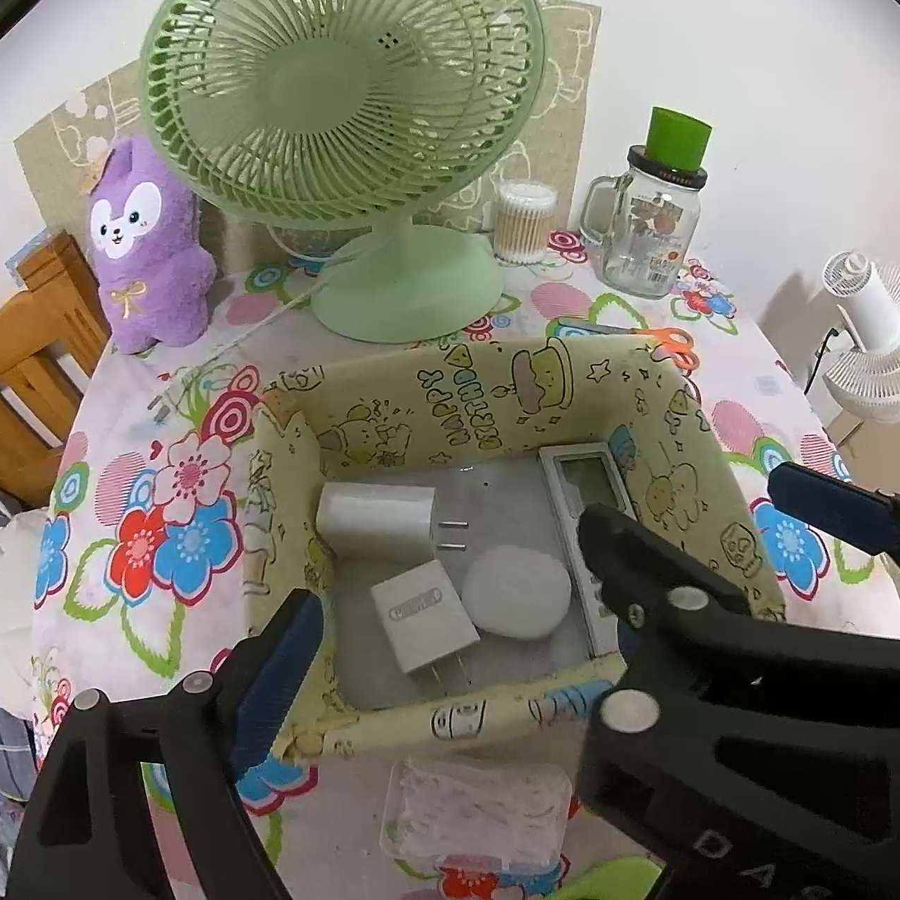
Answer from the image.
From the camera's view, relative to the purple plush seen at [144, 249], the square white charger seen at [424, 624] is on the right.
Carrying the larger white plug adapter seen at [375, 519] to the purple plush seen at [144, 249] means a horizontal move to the left in the frame.
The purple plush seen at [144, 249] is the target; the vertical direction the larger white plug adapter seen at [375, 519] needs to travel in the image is up.
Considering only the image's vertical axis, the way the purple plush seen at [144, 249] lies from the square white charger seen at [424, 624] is up.
